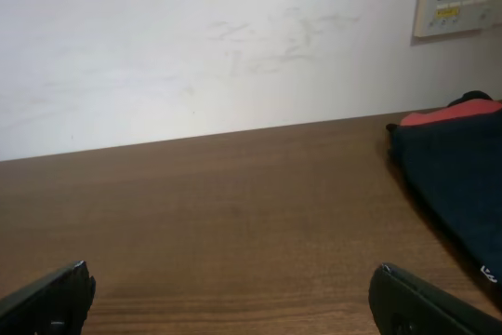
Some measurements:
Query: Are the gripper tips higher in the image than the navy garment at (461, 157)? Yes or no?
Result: no
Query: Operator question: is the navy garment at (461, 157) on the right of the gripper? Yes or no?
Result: yes
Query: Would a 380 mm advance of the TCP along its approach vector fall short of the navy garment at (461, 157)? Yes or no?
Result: no
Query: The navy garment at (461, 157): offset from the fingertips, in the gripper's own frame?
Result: right by 296 mm; down by 78 mm; forward by 285 mm
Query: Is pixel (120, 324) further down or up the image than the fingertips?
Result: down
